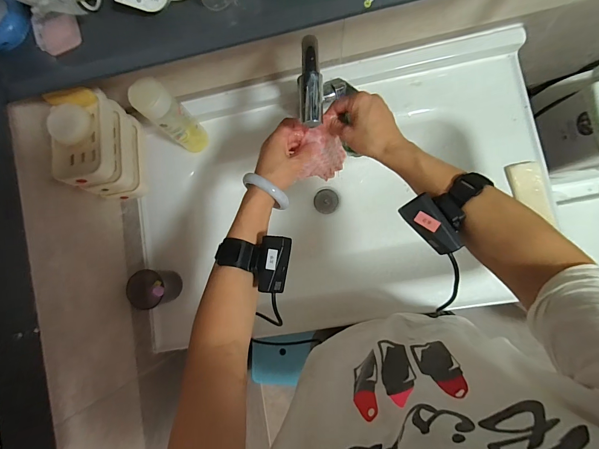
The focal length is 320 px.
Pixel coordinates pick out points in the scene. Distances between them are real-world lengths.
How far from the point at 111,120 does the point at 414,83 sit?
0.57 m

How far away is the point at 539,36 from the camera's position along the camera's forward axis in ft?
2.18

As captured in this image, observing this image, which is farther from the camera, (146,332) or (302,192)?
(302,192)

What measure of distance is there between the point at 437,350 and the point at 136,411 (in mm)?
497

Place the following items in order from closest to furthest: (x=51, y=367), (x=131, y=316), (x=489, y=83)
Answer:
(x=51, y=367)
(x=131, y=316)
(x=489, y=83)

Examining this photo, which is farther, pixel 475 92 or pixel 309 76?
pixel 475 92

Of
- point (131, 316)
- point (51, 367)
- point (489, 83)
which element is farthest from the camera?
point (489, 83)

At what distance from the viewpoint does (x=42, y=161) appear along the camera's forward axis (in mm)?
448

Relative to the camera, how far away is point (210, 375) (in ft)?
1.09

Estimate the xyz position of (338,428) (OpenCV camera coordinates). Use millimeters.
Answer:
(37, 199, 320)

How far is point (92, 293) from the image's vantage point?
1.611 feet

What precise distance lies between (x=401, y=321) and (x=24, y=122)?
0.63m

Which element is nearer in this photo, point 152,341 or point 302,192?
point 152,341

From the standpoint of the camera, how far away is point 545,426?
25.3 centimetres

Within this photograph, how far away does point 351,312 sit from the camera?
2.544 feet

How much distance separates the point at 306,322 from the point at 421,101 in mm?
546

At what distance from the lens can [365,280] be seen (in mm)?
770

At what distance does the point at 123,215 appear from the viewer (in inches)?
24.39

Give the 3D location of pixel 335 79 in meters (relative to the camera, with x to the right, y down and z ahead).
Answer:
(0.066, -0.278, 0.625)

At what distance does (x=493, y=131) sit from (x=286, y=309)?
1.894ft

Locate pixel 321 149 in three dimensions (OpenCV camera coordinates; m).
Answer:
(0.032, -0.116, 0.502)

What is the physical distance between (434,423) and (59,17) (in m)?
0.57

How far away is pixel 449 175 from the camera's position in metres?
0.38
